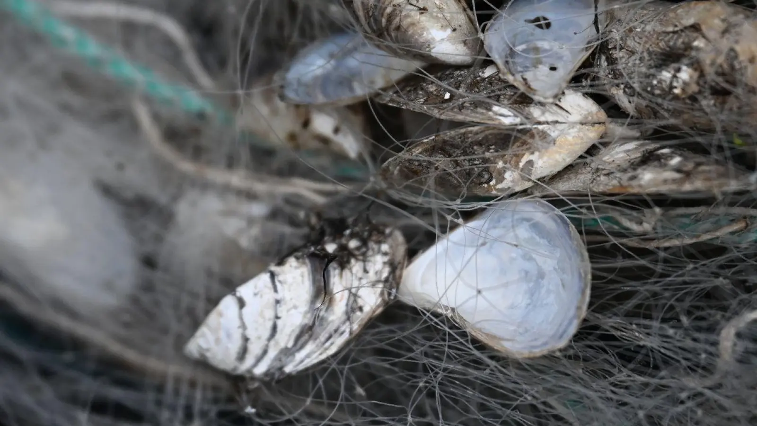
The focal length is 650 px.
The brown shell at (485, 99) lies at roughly 7.2 cm from the camera.
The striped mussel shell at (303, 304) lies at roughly 8.0 cm from the camera.
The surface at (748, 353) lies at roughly 7.3 cm from the camera.
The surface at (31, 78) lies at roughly 11.0 cm from the camera.
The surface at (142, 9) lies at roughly 11.0 cm from the camera.
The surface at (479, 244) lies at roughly 7.9 cm from the camera.
